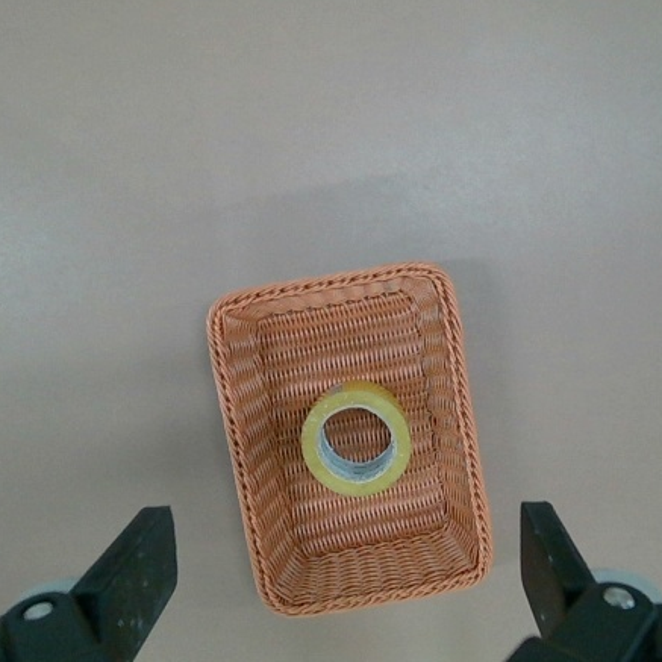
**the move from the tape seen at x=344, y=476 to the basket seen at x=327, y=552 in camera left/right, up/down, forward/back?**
Left: 23 millimetres, down: 102 millimetres, forward: 56 millimetres.

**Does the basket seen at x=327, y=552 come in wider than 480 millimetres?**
Nope.

